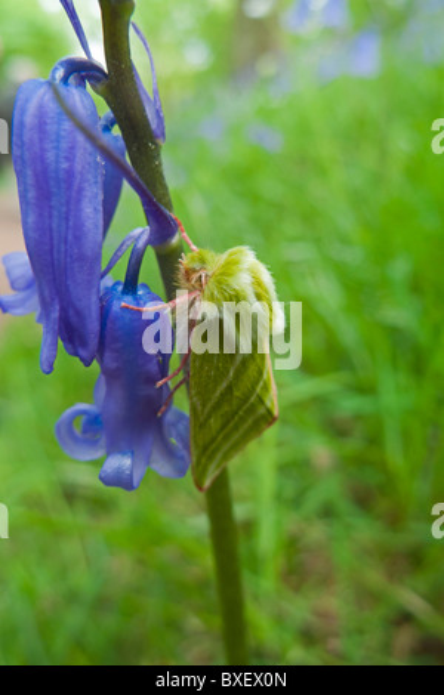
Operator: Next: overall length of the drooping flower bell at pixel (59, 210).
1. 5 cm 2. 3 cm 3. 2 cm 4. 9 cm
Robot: 3. 2 cm
